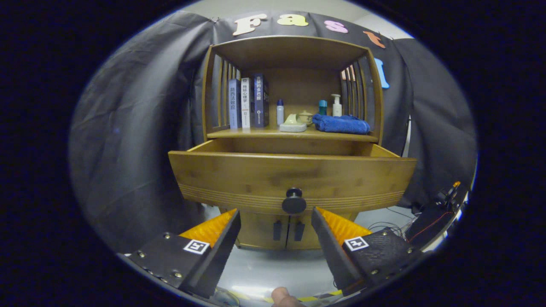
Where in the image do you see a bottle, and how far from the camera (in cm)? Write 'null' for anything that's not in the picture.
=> (323, 107), 56.4 cm
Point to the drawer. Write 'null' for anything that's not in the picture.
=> (292, 179)
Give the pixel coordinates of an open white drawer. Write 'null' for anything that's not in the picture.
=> null
